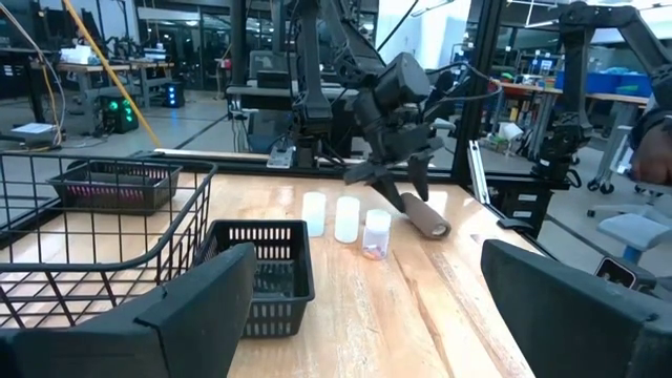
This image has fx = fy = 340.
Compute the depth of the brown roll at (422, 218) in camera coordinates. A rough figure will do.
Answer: about 535 mm
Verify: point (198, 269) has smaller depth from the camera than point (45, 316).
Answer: yes
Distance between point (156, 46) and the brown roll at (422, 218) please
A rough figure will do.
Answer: about 5015 mm
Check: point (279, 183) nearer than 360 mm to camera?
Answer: no
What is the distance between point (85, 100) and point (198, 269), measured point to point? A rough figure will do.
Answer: about 4417 mm
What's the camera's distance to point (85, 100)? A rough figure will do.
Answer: about 3510 mm
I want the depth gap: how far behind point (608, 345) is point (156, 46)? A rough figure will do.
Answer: about 4350 mm
